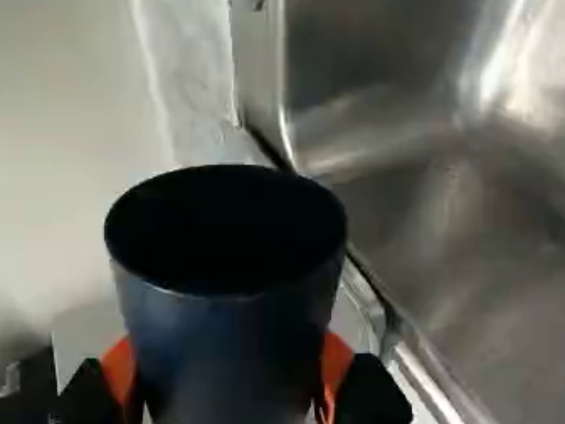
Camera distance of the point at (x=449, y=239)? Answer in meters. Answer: About 0.349 meters from the camera.
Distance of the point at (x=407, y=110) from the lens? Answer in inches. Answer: Approximately 17.2 inches.
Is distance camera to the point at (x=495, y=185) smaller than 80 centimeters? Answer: yes
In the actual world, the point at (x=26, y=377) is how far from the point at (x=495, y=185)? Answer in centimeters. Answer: ~61.3 centimeters
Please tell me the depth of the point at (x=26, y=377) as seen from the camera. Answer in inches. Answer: I'd say 19.8 inches.
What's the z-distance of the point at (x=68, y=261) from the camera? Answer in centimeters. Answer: Depth: 57.0 centimeters.
